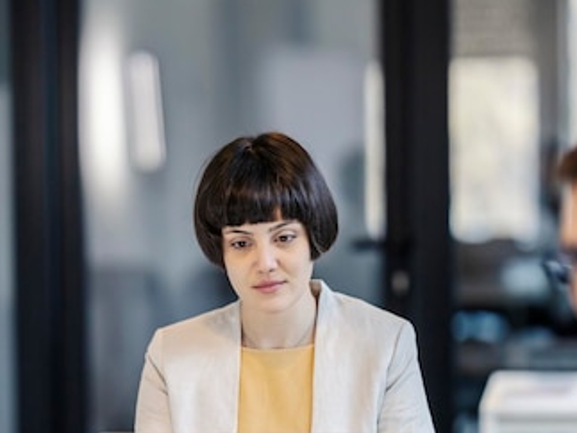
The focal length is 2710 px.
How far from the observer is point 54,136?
7.87 metres

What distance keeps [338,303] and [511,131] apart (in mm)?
2496

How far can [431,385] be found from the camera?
7.47 m

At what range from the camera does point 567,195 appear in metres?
3.32

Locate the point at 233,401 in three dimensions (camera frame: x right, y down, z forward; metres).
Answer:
(-0.10, 0.34, 4.93)

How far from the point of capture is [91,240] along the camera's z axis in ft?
25.7

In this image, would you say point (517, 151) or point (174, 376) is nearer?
point (174, 376)

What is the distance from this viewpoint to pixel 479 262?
7.52 m

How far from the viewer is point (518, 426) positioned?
7.20m

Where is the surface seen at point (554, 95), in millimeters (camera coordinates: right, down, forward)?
(733, -332, 7487)

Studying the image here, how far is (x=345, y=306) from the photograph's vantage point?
5.07m

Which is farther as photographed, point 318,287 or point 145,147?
point 145,147

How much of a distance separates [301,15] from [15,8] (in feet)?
2.76

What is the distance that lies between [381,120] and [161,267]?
77 cm

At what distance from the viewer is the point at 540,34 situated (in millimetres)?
7494

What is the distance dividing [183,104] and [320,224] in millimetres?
2815

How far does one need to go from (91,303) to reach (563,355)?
138 centimetres

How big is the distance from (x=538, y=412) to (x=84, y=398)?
4.71 ft

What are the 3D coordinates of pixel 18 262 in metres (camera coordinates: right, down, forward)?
(-0.78, 0.13, 7.82)

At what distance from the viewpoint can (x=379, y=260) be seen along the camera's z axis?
7.56 m
